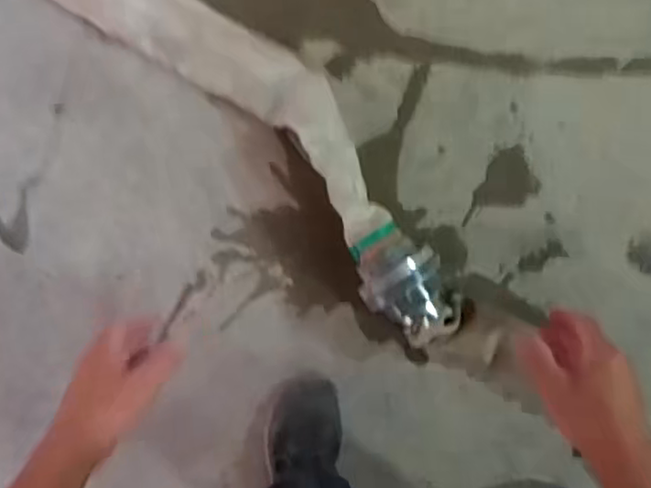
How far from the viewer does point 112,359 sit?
1.852ft

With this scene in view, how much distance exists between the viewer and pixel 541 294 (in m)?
0.889

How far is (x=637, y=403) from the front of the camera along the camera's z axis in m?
0.481

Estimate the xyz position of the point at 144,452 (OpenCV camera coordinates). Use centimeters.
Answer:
(-26.3, 30.5, 103.3)

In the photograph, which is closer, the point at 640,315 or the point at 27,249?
the point at 640,315

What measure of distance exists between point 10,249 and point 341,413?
20.57 inches

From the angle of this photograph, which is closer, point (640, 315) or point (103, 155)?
point (640, 315)

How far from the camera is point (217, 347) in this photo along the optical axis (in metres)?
0.977

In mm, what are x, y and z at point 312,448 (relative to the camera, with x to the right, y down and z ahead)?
(-15, 265, 896)

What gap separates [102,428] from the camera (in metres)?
0.542

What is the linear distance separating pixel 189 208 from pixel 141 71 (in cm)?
19.2

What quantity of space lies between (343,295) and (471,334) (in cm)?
18.0

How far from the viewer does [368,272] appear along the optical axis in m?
0.842

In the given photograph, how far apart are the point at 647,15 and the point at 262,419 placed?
2.441 feet

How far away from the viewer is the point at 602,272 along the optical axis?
2.868 ft

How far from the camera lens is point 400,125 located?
0.896m

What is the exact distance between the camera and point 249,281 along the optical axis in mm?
960

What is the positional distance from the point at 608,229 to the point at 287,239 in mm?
429

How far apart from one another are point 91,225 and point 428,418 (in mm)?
542

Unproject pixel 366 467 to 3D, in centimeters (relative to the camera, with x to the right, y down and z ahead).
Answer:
(5.8, 30.8, 94.6)

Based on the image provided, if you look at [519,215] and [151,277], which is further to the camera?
[151,277]
